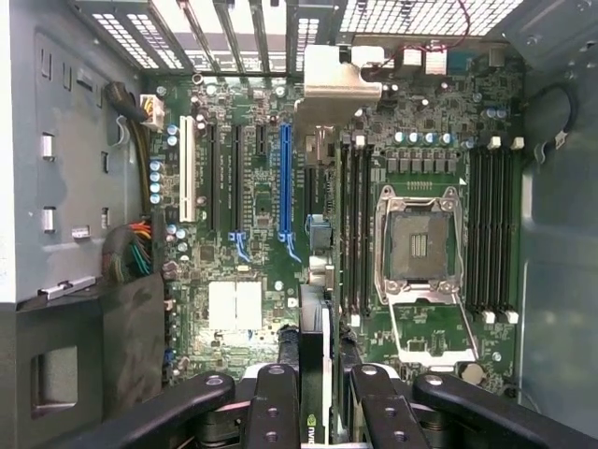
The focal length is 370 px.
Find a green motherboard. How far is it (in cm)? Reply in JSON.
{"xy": [253, 310], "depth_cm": 31.2}
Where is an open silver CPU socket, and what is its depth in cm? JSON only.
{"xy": [416, 243], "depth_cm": 31.9}
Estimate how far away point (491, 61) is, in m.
0.292
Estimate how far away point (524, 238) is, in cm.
31.7
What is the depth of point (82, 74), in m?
0.222
